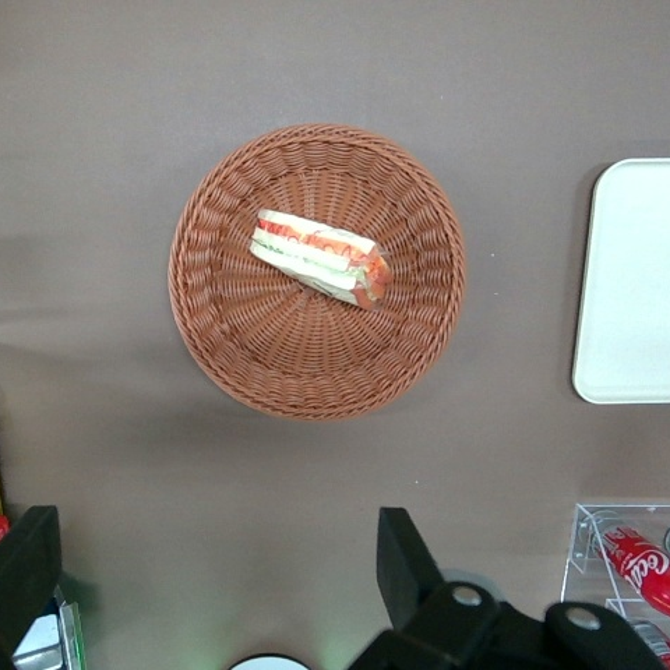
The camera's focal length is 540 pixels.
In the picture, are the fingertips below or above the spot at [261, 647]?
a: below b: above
b
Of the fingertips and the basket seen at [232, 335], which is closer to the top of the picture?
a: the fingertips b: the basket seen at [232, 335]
b
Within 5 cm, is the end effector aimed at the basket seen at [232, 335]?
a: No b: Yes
b
